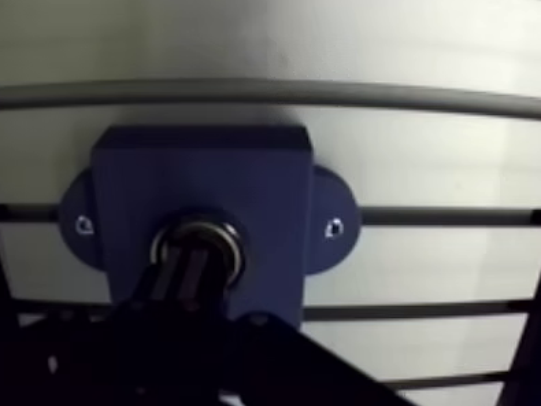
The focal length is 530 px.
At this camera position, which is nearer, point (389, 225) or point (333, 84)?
point (333, 84)

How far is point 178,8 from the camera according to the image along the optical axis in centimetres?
17.3

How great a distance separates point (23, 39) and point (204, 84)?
7.2cm

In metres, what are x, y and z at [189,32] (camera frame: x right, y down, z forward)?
(-0.029, -0.060, 0.177)

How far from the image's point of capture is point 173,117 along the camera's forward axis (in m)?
0.192

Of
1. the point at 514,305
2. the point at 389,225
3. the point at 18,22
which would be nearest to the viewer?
the point at 18,22

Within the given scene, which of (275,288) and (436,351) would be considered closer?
(275,288)

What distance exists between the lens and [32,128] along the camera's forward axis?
0.190 metres

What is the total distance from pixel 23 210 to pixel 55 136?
0.044 m

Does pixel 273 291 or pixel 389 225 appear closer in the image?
pixel 273 291

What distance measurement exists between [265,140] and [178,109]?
0.121ft

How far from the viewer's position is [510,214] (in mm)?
221

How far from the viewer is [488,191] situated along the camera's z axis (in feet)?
0.681

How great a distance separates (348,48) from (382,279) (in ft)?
0.332

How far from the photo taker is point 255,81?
7.59 inches

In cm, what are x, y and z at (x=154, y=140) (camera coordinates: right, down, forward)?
(-4.0, -2.1, 17.6)

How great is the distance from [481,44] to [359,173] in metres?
0.070

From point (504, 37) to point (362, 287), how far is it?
0.121 m

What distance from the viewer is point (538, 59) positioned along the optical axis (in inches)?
7.17

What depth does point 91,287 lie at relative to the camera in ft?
0.726

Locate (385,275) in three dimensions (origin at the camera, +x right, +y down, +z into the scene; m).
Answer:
(0.050, 0.031, 0.224)

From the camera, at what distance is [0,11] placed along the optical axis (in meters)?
0.168

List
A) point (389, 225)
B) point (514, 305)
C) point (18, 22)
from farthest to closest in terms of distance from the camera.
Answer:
point (514, 305) → point (389, 225) → point (18, 22)
